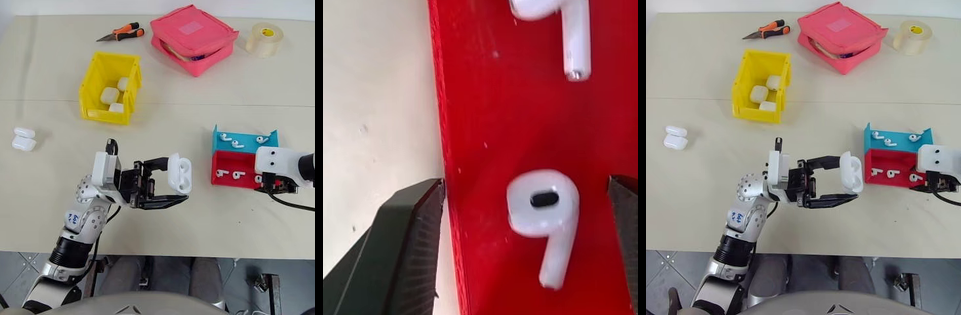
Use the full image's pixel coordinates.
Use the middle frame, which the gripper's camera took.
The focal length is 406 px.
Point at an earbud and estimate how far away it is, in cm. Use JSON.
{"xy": [544, 213], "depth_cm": 10.4}
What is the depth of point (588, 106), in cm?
11.2
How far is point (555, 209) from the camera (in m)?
0.104
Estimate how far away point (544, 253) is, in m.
0.116
